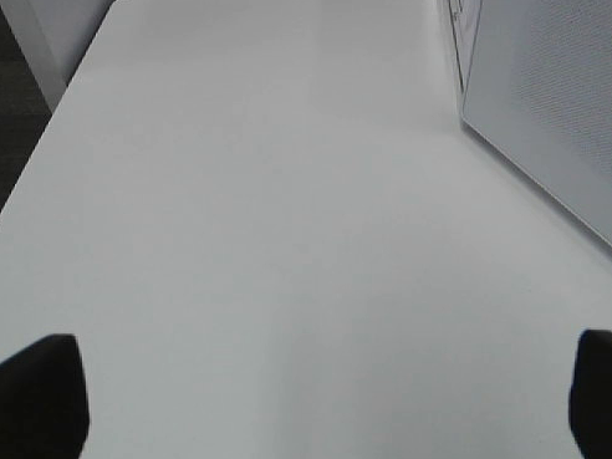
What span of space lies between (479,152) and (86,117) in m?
0.352

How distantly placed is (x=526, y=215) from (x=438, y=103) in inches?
5.71

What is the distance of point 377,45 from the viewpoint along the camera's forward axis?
61.4cm

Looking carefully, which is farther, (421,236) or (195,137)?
(195,137)

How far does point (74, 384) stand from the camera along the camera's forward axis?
11.7 cm

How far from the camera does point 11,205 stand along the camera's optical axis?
500mm

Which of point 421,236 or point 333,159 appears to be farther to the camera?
point 333,159

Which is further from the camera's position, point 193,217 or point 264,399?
point 193,217

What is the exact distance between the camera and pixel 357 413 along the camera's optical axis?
0.366 metres

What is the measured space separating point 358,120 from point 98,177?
226 mm

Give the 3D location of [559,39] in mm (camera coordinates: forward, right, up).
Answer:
(384, 161, 121)

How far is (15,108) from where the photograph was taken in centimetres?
184.3

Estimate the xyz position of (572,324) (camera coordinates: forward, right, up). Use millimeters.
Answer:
(397, 174, -61)

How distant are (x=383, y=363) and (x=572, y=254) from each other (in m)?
0.162

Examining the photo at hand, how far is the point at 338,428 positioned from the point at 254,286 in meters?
0.118

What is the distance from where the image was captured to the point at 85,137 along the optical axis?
21.67 inches

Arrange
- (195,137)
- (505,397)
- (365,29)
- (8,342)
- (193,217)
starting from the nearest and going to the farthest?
(505,397) < (8,342) < (193,217) < (195,137) < (365,29)

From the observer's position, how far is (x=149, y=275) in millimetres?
445

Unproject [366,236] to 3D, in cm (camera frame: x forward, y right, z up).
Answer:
(45.5, 4.5, -0.6)

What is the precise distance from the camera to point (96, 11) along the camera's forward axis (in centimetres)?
67.9

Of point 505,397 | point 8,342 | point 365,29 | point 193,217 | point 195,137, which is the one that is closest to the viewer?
point 505,397

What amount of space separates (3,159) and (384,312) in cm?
157.9

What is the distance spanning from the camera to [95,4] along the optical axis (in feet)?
2.212
